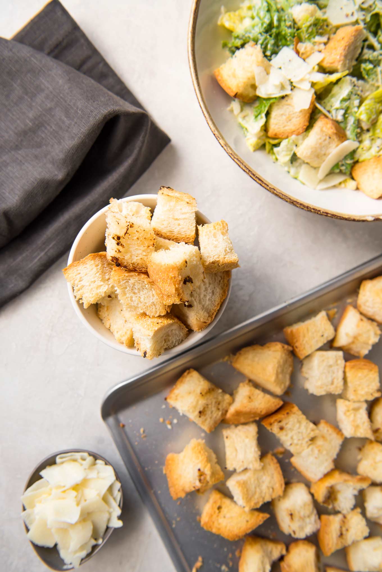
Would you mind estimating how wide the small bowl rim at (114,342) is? 10.5 centimeters wide.
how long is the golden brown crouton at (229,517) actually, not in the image 4.6 centimeters end to end.
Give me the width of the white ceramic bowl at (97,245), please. Maybe 10.4 centimeters.
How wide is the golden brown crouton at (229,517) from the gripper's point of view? The golden brown crouton at (229,517): about 3.0 centimeters.
